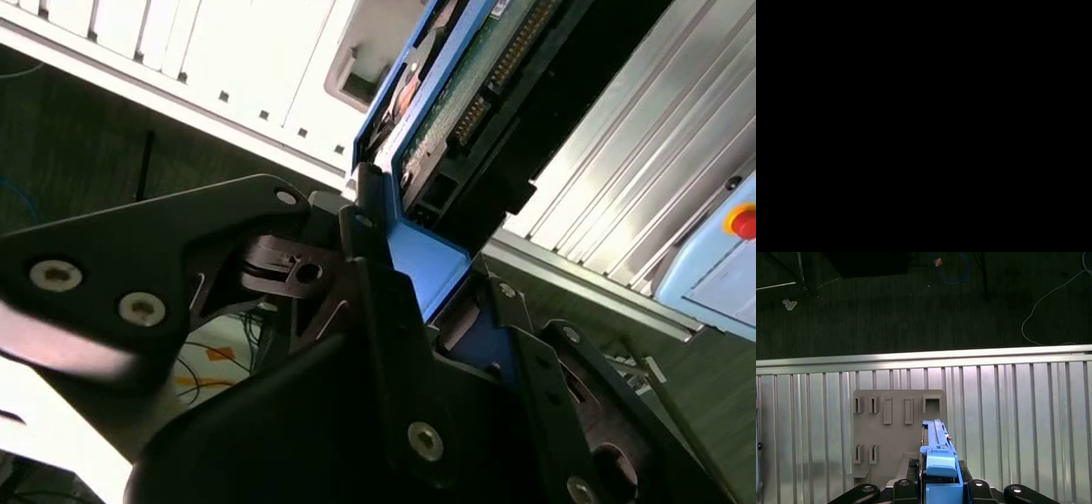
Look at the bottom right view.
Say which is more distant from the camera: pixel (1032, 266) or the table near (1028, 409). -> Pixel (1032, 266)
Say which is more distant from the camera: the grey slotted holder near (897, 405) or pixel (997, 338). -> Pixel (997, 338)
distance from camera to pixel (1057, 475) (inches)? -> 18.3 in
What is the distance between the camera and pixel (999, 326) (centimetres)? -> 128.8 cm
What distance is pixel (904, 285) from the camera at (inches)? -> 51.5 in
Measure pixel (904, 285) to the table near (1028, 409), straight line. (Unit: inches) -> 44.5 in
